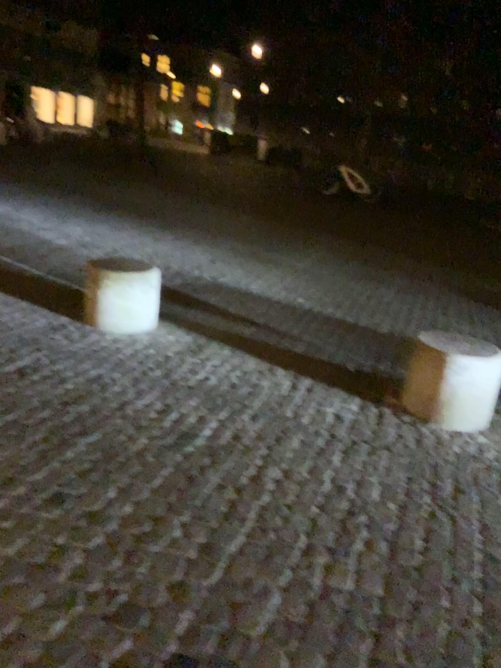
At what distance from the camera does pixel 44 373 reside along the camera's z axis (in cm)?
308

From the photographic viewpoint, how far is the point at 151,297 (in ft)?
12.8

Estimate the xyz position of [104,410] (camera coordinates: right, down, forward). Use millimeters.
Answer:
(-722, 413, 2791)

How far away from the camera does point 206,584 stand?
70.0 inches

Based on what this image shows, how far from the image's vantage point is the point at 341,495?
2.38 metres

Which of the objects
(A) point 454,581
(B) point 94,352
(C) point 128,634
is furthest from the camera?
(B) point 94,352

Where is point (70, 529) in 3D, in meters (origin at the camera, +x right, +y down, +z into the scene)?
(-0.62, 0.70, 1.93)

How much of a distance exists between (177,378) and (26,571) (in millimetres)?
1633

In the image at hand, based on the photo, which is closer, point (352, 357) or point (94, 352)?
point (94, 352)

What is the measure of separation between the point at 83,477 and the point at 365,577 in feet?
3.70

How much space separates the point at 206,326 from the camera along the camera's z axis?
4195 mm

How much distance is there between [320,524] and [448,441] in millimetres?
1143

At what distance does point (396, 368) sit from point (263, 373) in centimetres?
96

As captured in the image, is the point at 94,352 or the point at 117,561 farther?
the point at 94,352

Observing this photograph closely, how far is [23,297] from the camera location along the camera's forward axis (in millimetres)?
4281

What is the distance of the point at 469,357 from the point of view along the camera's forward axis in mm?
3090

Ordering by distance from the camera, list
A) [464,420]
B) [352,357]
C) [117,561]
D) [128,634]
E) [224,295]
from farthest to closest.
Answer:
[224,295] > [352,357] > [464,420] > [117,561] > [128,634]

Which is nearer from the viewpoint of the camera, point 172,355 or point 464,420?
point 464,420

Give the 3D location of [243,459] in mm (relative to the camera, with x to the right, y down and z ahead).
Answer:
(-31, 601, 2547)

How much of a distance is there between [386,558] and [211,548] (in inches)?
25.0

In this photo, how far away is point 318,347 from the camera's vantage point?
409cm

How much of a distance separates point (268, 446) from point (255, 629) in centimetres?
110

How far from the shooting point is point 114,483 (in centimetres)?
222
